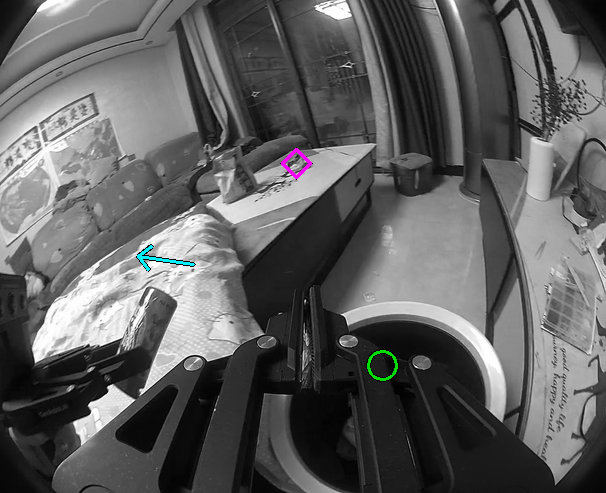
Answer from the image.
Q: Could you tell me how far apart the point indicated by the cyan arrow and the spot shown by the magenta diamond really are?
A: 94.2 cm
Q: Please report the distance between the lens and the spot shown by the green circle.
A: 6.5 cm
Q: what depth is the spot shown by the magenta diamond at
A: 121.1 cm
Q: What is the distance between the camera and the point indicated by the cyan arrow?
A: 47.4 cm
